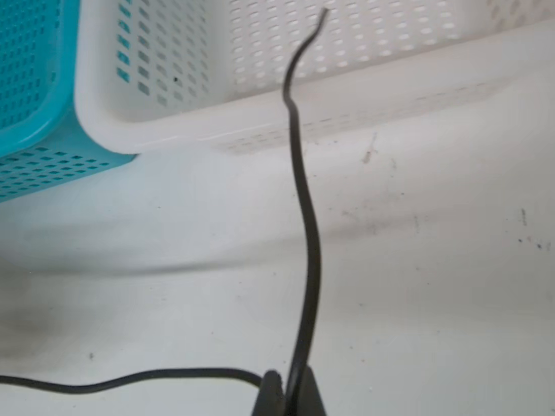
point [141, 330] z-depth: 24.3 centimetres
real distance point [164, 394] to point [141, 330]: 4.3 centimetres
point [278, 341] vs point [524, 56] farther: point [278, 341]
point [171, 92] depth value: 21.3 centimetres
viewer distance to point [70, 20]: 18.4 centimetres
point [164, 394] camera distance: 22.8 centimetres
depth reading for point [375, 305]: 20.8 centimetres
